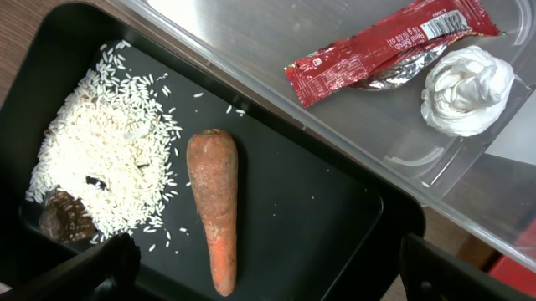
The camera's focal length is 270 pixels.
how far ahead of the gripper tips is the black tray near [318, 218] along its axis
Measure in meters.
Roughly 0.099 meters
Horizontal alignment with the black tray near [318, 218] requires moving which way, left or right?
Right
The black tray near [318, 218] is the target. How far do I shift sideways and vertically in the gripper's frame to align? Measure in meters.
Right: 0.040 meters, down: 0.070 meters
